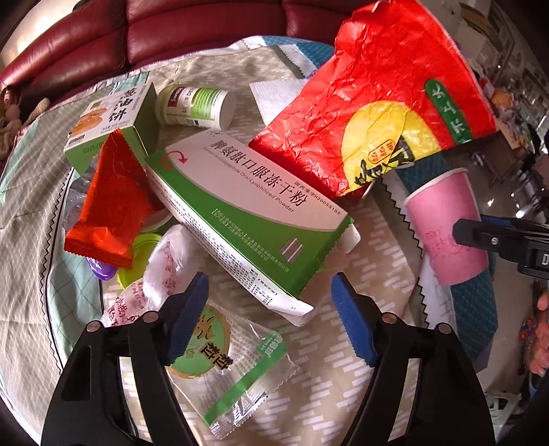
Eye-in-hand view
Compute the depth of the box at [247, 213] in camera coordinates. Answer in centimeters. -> Close to 12.4 cm.
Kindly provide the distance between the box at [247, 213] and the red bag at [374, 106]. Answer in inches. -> Close to 3.8 in.
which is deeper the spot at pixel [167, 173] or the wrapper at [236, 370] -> The spot at pixel [167, 173] is farther.
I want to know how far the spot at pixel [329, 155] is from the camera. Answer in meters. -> About 0.141 m from the camera.
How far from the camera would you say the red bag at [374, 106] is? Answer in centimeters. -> About 9.3 cm.
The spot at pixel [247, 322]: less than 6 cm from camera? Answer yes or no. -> no
